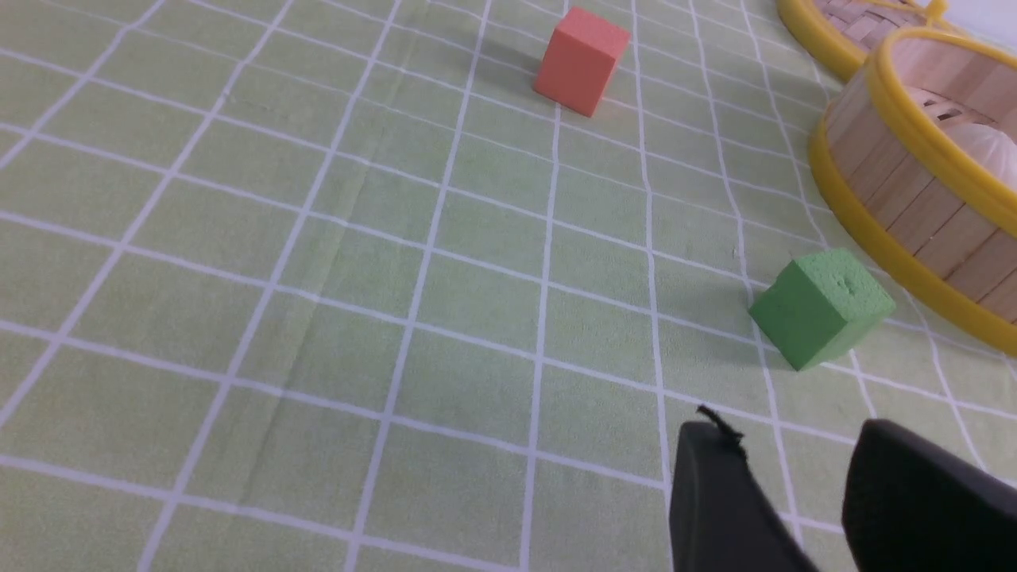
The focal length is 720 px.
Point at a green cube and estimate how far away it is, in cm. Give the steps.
Position in the image: (824, 303)
Edges: (775, 345), (864, 267)
Size in pixels = √((864 - 775)² + (345 - 267)²) = 118 px
Actual size ≈ 4.9 cm
Depth = focal length × actual size / size in pixels = 720 × 4.9 / 118 = 29.9 cm
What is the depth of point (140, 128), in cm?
27.4
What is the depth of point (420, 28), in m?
0.39
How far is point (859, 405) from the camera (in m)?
0.30
